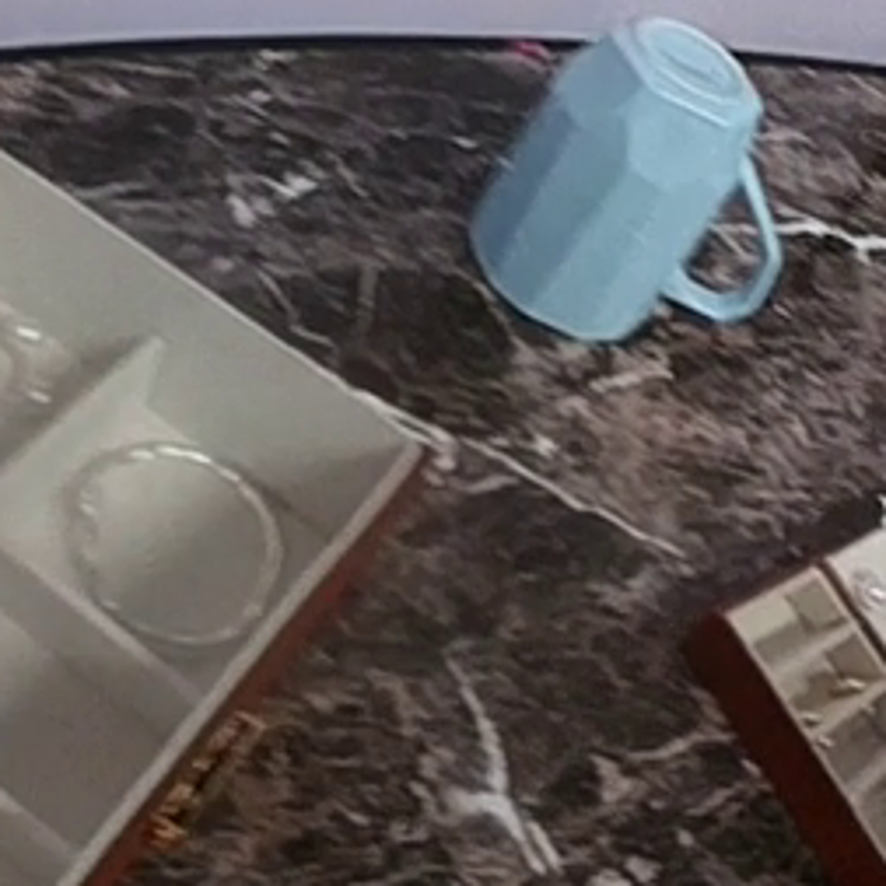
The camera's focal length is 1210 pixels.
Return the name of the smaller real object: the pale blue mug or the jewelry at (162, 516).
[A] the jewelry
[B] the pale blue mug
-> [A] the jewelry
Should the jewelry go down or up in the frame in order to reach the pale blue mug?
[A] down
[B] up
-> [B] up
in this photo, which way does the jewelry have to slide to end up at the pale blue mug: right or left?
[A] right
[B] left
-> [A] right
